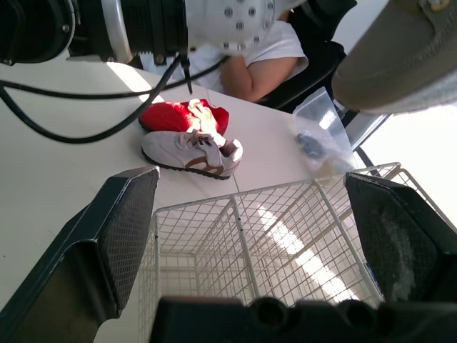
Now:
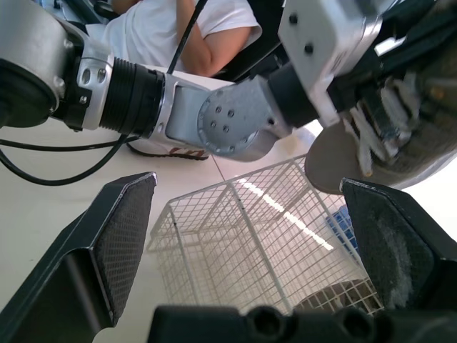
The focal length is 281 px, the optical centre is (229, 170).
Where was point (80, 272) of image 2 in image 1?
on the gripper
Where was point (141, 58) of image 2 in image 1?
hidden
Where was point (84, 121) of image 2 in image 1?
moved
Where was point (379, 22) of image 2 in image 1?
out of view
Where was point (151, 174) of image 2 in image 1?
on the gripper
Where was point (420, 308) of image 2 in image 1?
on the gripper
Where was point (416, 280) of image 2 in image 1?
on the gripper
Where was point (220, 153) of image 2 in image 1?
moved
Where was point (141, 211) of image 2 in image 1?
on the gripper
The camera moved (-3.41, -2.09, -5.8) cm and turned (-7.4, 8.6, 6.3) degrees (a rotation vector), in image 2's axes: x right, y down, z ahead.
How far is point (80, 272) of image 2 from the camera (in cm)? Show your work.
In image 1: it moves with the camera, so can't triangulate
Estimated depth ~ 6.0 cm
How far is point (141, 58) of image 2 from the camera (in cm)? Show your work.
In image 1: hidden, so can't triangulate
Estimated depth ~ 89.9 cm
